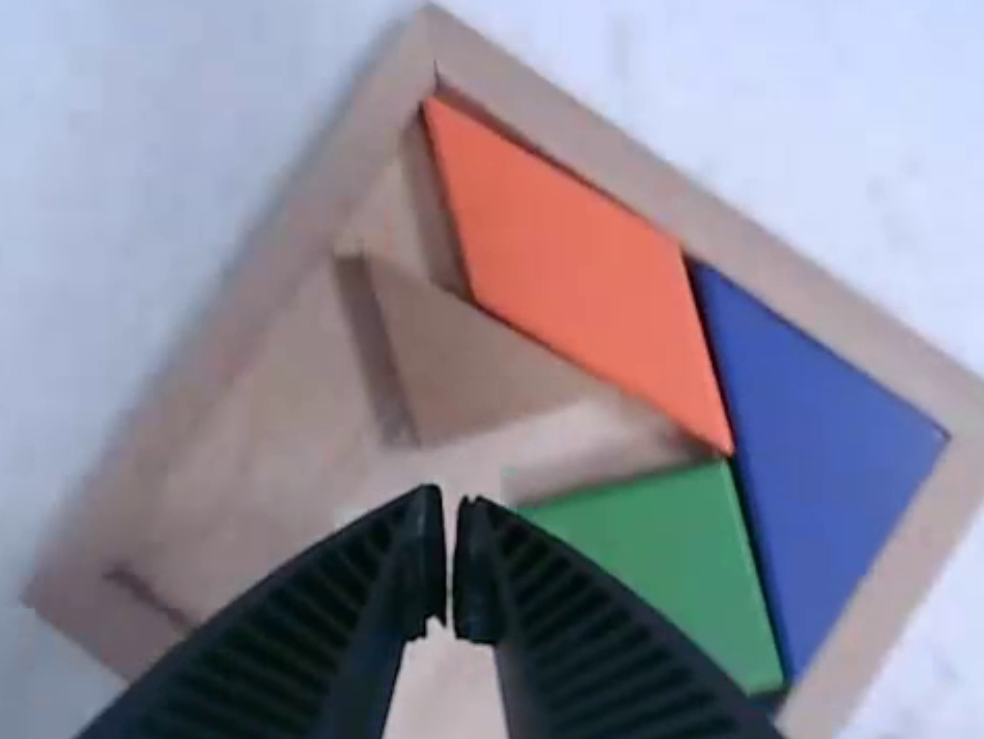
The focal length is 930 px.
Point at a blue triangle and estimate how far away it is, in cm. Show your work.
Position in the image: (833, 453)
Edge pixels: (740, 472), (938, 427)
Size in the image = √((938 − 740)² + (472 − 427)²) = 203 px
True size ≈ 3.3 cm
Depth = focal length × true size ÷ size in the image = 930 × 3.3 ÷ 203 = 15.1 cm
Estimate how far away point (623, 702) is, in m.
0.088
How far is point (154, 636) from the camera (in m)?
0.156
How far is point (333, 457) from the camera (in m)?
0.160
